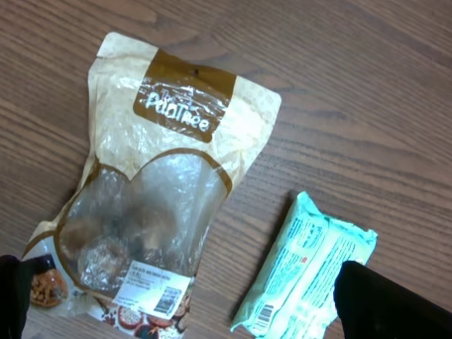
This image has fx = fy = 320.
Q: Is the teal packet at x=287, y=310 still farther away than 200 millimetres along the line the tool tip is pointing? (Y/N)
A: N
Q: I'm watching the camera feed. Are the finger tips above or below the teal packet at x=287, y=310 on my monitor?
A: above
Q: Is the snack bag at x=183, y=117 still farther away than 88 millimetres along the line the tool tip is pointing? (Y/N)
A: Y
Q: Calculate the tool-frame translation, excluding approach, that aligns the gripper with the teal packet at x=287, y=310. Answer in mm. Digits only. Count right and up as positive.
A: 89, -154
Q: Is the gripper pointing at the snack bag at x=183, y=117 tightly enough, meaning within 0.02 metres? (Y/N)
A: Y
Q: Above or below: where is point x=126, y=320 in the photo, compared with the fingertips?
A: below
